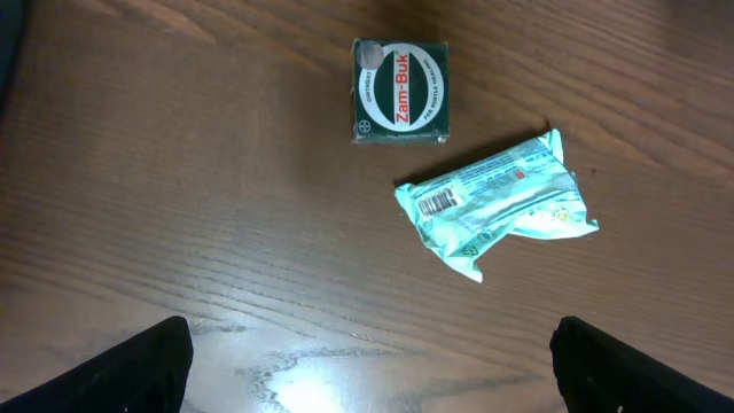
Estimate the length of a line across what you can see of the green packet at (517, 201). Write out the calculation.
Real size ≈ 10.7 cm
Opposite edges: (422, 241), (574, 178)
Size in the image = sqrt((574 - 422)^2 + (241 - 178)^2) = 165 px
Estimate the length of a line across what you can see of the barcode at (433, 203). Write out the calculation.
Real size ≈ 2.4 cm
Opposite edges: (420, 209), (454, 195)
Size in the image = sqrt((454 - 420)^2 + (209 - 195)^2) = 37 px
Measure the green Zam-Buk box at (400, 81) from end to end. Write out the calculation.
Real size ≈ 6.4 cm
Opposite edges: (400, 41), (400, 142)
Size in the image = 142 - 41 = 101 px
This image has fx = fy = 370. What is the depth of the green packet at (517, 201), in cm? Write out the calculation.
Depth = focal length * real size / size in the image = 370 * 10.7 / 165 = 24.0 cm
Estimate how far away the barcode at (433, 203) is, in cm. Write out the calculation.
Depth = focal length * real size / size in the image = 370 * 2.4 / 37 = 24.0 cm
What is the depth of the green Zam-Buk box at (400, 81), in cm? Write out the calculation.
Depth = focal length * real size / size in the image = 370 * 6.4 / 101 = 23.4 cm
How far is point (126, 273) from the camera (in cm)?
24.1
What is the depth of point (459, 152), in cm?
27.0
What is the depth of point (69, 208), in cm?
23.5
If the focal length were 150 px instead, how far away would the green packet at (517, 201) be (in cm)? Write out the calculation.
Depth = focal length * real size / size in the image = 150 * 10.7 / 165 = 9.7 cm
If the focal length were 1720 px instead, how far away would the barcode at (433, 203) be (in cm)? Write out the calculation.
Depth = focal length * real size / size in the image = 1720 * 2.4 / 37 = 111.6 cm
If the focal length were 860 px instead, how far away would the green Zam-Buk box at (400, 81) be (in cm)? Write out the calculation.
Depth = focal length * real size / size in the image = 860 * 6.4 / 101 = 54.5 cm
